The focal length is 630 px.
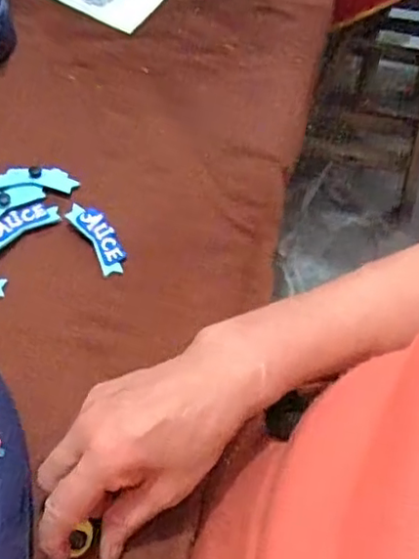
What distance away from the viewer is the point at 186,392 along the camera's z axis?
1.045 ft

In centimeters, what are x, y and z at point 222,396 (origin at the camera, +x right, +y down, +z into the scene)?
(0.5, 6.0, 32.5)

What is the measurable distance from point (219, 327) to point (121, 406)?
0.248 feet

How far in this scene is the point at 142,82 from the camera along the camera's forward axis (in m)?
0.55

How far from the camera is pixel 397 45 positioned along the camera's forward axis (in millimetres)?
1369

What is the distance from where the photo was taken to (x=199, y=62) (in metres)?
0.56

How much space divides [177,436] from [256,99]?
323 millimetres

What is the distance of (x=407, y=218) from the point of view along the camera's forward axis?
4.324 feet

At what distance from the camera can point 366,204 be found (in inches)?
50.90

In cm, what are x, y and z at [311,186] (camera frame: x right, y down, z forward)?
(19.3, -18.4, 127.8)

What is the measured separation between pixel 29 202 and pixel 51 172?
0.101 ft

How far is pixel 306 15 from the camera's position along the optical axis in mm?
590

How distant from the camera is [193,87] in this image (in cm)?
55.0

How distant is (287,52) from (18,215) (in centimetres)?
27.5

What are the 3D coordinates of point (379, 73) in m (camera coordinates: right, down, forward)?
(0.362, -0.449, 1.440)

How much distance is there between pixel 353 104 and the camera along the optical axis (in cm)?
148.1

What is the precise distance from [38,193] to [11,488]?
231 mm

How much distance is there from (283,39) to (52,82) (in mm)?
206
